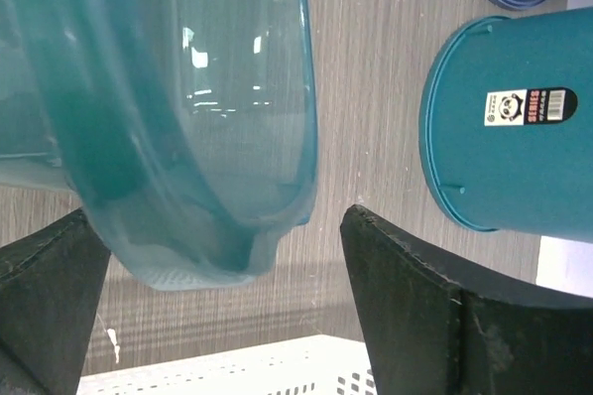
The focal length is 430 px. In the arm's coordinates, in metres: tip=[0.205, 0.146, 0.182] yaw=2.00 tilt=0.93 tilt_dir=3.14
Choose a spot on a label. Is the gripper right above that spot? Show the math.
Label: at (524, 106)
Going straight down, the gripper lands at: (106, 175)
Gap right in the picture ≈ 0.318 m
Gap up in the picture ≈ 0.053 m
Picture right, in the arm's axes = (cos(yaw), sin(yaw)) = (cos(2.00), sin(2.00)) = (-0.416, 0.909)
Picture up, in the arm's axes = (-sin(yaw), cos(yaw)) = (-0.909, -0.416)
Move = gap right × picture right + gap up × picture up = 0.318 × (-0.416, 0.909) + 0.053 × (-0.909, -0.416) = (-0.180, 0.267) m
Goal = tip + move = (0.205, 0.146) + (-0.180, 0.267) = (0.025, 0.413) m
Length of the move = √((-0.180)² + 0.267²) = 0.322 m
Lined up (within 0.02 m)? 0.322 ≥ 0.02, so no
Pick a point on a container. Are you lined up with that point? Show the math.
Container: at (540, 129)
Going straight down, the gripper lands at: (106, 175)
Gap right in the picture ≈ 0.317 m
Gap up in the picture ≈ 0.033 m
Picture right, in the arm's axes = (cos(yaw), sin(yaw)) = (cos(2.00), sin(2.00)) = (-0.416, 0.909)
Picture up, in the arm's axes = (-sin(yaw), cos(yaw)) = (-0.909, -0.416)
Move = gap right × picture right + gap up × picture up = 0.317 × (-0.416, 0.909) + 0.033 × (-0.909, -0.416) = (-0.162, 0.274) m
Goal = tip + move = (0.205, 0.146) + (-0.162, 0.274) = (0.043, 0.420) m
Length of the move = √((-0.162)² + 0.274²) = 0.318 m
Lined up (within 0.02 m)? 0.318 ≥ 0.02, so no
